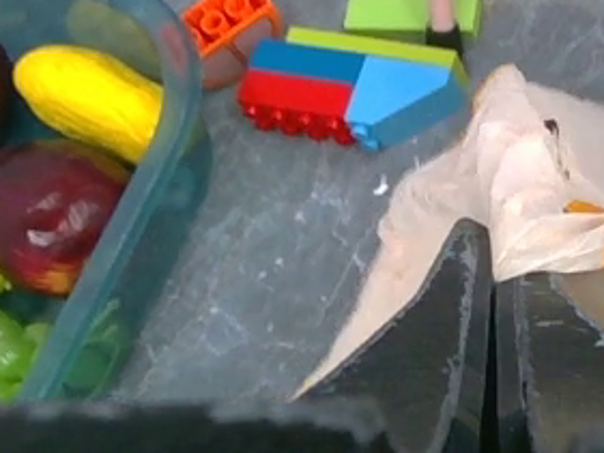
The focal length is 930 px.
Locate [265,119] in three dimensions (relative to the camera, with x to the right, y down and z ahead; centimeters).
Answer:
(-1.8, -5.8, 51.4)

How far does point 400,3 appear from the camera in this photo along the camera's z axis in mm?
511

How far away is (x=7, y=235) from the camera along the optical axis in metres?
0.478

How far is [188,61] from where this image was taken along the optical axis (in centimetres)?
45.7

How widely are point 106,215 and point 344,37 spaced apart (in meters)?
0.148

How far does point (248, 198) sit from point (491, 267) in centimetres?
40.4

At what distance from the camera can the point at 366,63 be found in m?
0.485

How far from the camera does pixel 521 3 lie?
0.500 metres

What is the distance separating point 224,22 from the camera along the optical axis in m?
0.523

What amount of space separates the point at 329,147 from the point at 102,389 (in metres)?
0.166

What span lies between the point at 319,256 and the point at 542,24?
0.569ft

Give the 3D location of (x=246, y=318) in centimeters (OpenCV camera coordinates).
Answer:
(-2.5, 4.6, 49.7)

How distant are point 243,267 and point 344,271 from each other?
0.055 meters

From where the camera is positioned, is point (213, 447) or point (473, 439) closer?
point (213, 447)

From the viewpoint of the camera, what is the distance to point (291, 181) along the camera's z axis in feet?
1.687

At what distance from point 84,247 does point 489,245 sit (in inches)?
14.60

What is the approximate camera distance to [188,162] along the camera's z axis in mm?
501

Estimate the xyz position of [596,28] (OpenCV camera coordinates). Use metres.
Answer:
(0.158, -0.106, 0.478)

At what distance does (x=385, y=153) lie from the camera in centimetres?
50.0
